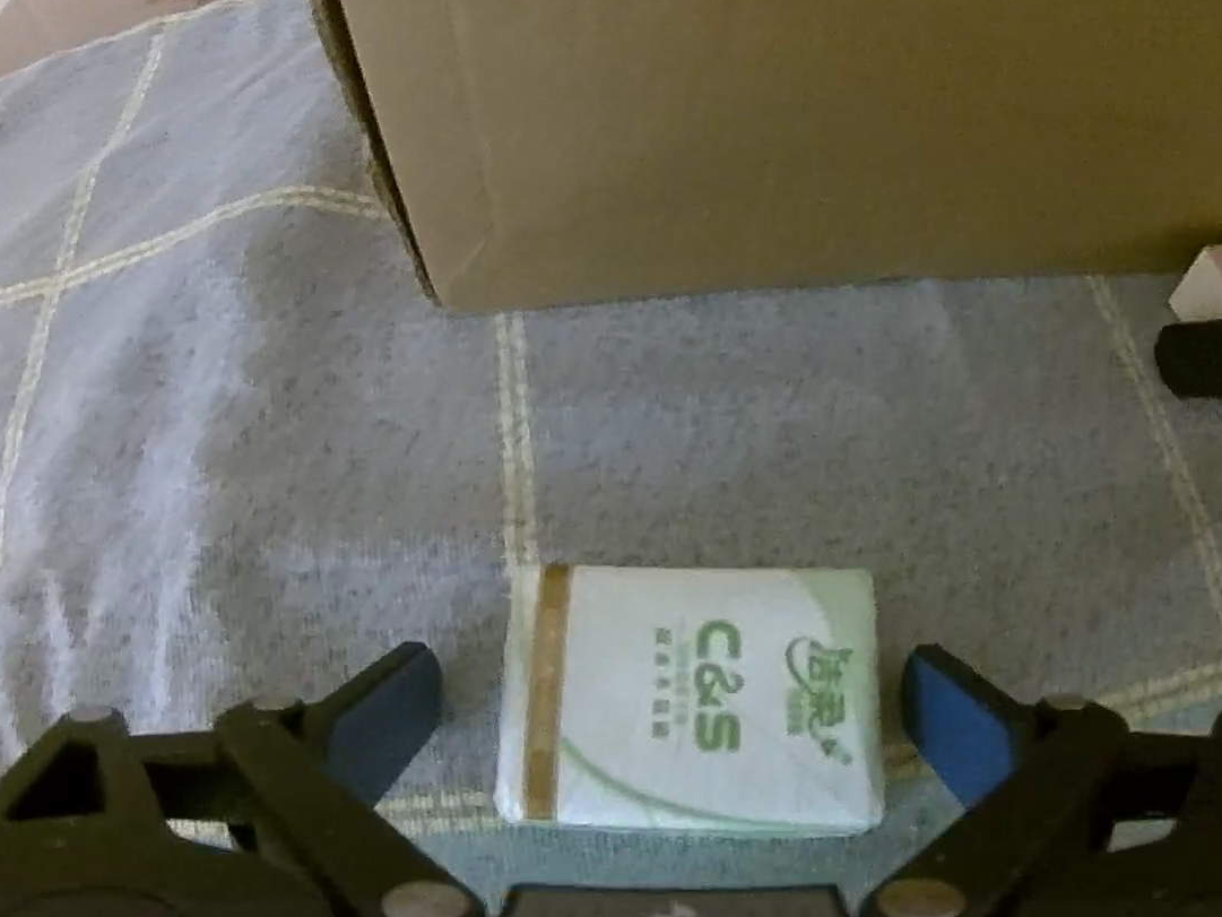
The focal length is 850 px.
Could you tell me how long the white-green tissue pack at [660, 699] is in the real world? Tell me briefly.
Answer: That's around 6.2 centimetres.
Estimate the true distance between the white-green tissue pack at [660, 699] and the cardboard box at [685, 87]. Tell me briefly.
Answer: Roughly 10.3 centimetres.
